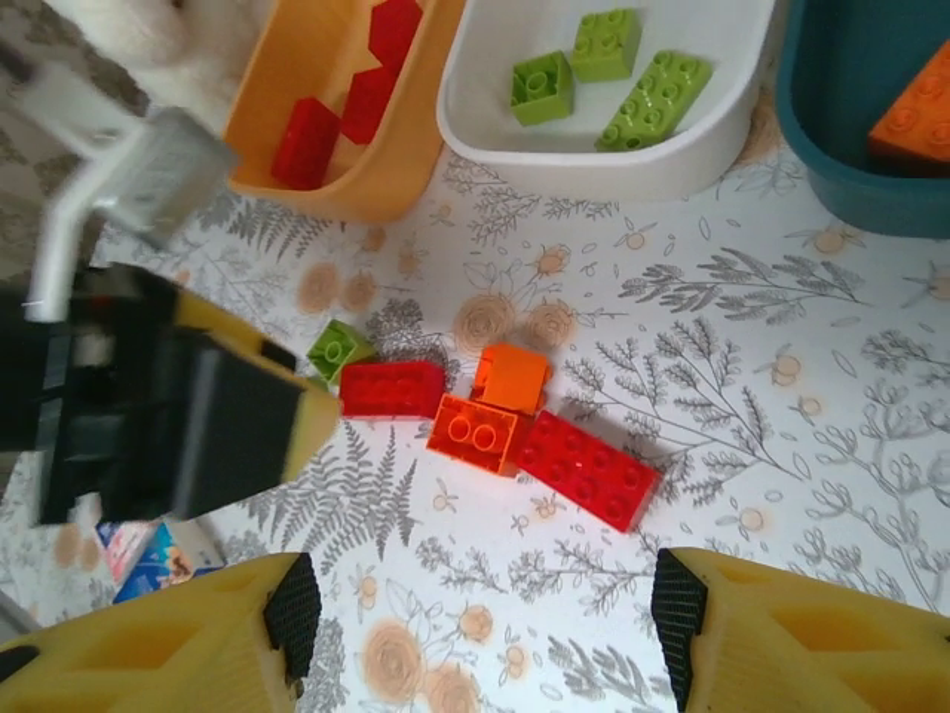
Looking down the gripper's axis, the fingertips are behind the smaller lime green brick seen at 542,82 by 31 cm.
In the eye-in-hand camera, the up/down gap between the gripper's aim and the smaller lime green brick seen at 542,82 is 7 cm up.
Measured left/right from the fingertips, the smaller lime green brick seen at 542,82 sits 4 cm right.
